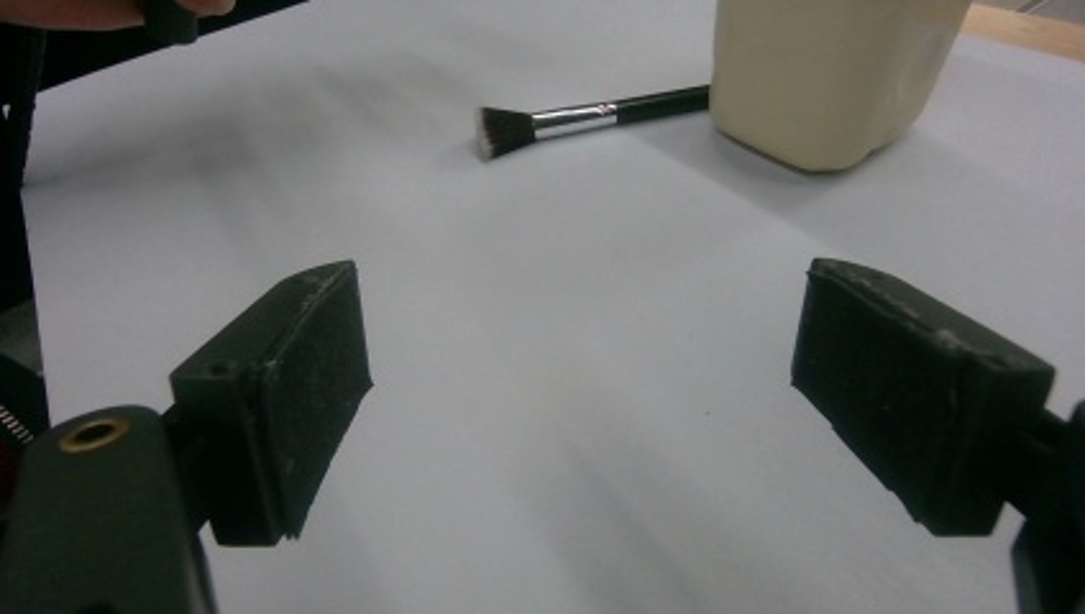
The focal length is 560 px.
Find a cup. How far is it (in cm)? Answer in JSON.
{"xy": [825, 78], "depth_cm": 22.4}
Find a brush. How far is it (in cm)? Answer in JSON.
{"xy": [589, 118], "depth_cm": 30.2}
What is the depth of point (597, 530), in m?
0.16
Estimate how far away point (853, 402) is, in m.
0.09
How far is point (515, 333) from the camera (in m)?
0.22
